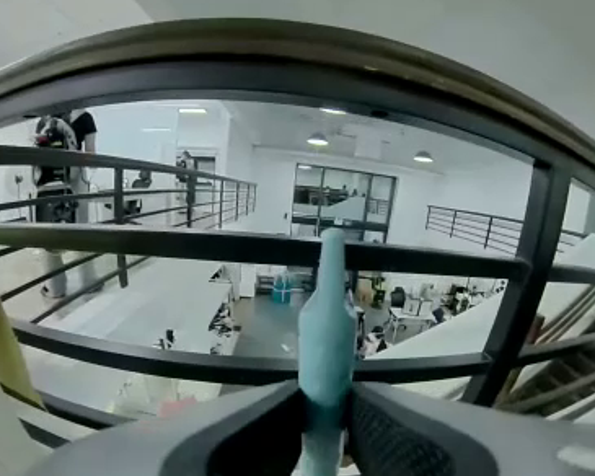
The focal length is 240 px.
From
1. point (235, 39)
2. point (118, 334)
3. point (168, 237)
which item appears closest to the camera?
point (235, 39)

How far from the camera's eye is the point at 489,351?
0.33 metres

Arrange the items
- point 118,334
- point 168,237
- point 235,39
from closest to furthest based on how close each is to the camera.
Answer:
1. point 235,39
2. point 168,237
3. point 118,334

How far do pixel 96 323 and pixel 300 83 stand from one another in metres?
1.60

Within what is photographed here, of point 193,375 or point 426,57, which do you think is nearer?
point 426,57

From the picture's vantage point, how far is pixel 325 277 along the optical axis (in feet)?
0.31

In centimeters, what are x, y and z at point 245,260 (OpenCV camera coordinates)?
(-5.7, 2.4, 26.8)

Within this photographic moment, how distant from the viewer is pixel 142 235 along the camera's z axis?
0.845 feet

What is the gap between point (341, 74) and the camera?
22.2 cm

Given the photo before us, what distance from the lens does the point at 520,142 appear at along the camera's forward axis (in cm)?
24.1

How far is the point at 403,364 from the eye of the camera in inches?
12.65

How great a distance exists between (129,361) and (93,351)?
0.06m

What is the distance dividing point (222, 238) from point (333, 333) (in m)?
0.20

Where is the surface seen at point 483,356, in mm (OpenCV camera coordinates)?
(324, 202, 334)

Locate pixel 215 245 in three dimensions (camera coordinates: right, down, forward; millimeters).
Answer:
(-88, 7, 264)

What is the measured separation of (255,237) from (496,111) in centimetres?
31.7

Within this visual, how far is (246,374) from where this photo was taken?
29.8cm

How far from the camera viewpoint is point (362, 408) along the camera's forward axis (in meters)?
0.08

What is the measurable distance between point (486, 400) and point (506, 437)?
49.3 centimetres

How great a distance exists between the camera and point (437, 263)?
27.6cm

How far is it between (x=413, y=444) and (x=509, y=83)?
1.239ft

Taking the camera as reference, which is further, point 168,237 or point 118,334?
point 118,334

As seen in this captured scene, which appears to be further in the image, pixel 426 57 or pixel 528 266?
pixel 528 266
